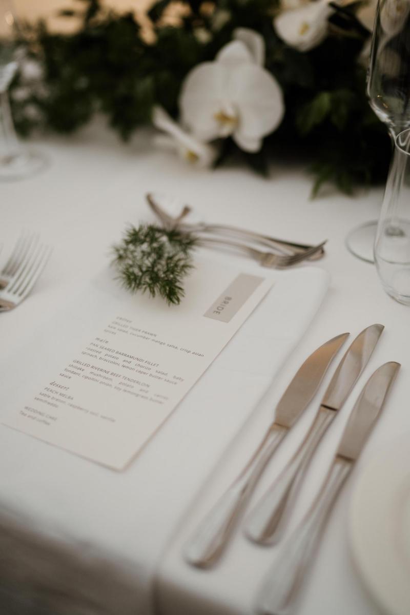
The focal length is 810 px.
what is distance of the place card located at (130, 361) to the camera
roughly 0.558 m
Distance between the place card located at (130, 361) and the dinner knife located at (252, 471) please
roughly 0.125 m
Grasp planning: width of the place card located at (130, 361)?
roughly 0.102 m
